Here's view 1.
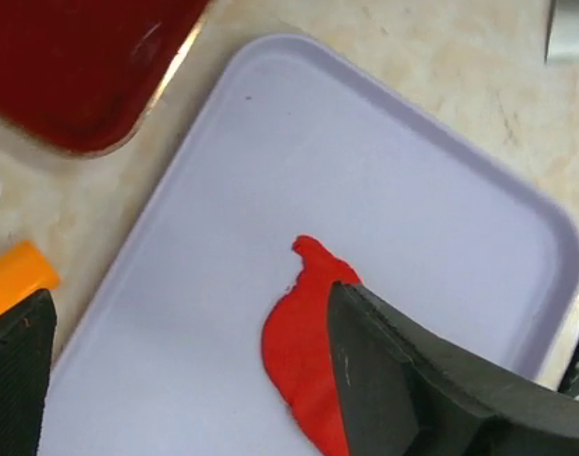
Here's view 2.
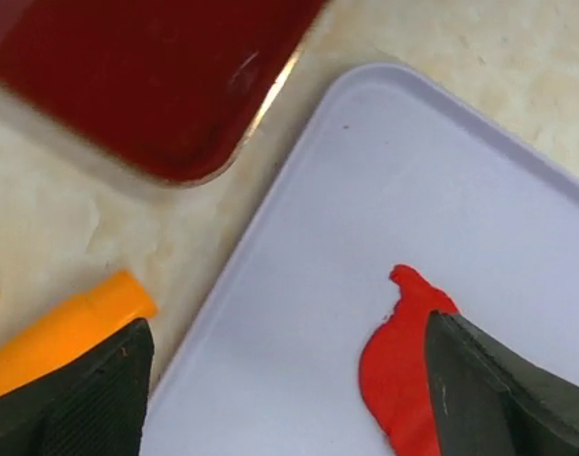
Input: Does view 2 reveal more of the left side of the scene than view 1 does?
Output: Yes
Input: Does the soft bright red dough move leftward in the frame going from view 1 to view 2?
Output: No
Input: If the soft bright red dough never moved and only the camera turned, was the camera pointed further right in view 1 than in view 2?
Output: Yes
